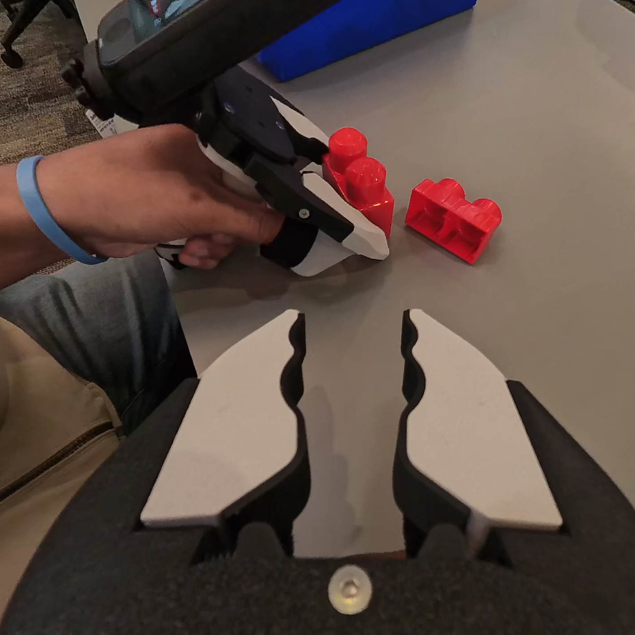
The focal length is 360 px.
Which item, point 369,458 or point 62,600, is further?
point 369,458

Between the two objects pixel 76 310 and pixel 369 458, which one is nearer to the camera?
pixel 369 458

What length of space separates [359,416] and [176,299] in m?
0.157

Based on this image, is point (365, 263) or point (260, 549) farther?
point (365, 263)

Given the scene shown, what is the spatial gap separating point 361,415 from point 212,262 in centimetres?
14.7

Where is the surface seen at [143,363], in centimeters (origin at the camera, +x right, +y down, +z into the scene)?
(-21.1, 6.0, 47.0)

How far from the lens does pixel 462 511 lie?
0.059 meters

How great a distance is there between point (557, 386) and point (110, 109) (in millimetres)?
282

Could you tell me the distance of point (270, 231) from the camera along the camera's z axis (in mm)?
222

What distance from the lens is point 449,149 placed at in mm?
325

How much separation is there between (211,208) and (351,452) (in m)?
0.161

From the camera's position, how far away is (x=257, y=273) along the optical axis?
0.279 metres

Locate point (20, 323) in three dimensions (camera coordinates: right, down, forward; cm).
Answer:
(-32.3, 0.9, 43.6)

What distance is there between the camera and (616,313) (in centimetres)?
23.2

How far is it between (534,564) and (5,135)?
7.085 ft

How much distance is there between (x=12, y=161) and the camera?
1.553 metres

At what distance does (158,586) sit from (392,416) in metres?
0.182

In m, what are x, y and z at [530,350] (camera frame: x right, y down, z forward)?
(0.144, 0.023, 0.227)

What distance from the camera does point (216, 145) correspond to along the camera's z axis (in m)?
0.182

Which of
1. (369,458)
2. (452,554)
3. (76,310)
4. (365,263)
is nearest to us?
(452,554)

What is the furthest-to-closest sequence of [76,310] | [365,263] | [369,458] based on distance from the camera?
[76,310]
[365,263]
[369,458]

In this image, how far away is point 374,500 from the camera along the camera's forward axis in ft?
0.639

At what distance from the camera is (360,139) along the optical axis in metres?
0.252
